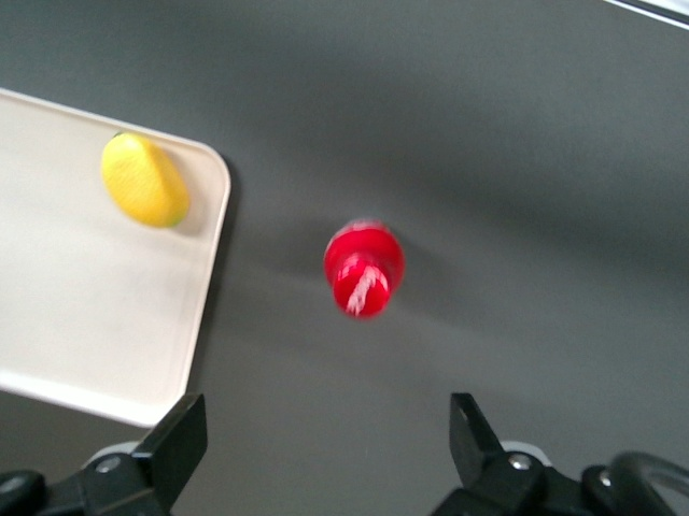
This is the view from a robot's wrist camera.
Camera-to-bottle at x=363, y=268 range?
Answer:
198mm.
What's the distance from my viewpoint to the point at x=463, y=106?
Answer:
353mm.
need distance the point at x=290, y=195 to the bottle at x=363, y=268
Answer:
189mm.
Work out how far the point at x=465, y=182 is from the camera's viewpoint.
Answer:
361mm.
Which is nearer to us in this shot, the point at x=123, y=51 or the point at x=108, y=499?
Answer:
The point at x=108, y=499.
At what distance from the camera does the point at x=290, y=195 appear?
Answer:
367mm.
What is the direct line distance between the point at x=108, y=499 and the point at x=463, y=106?
Answer:
354mm.
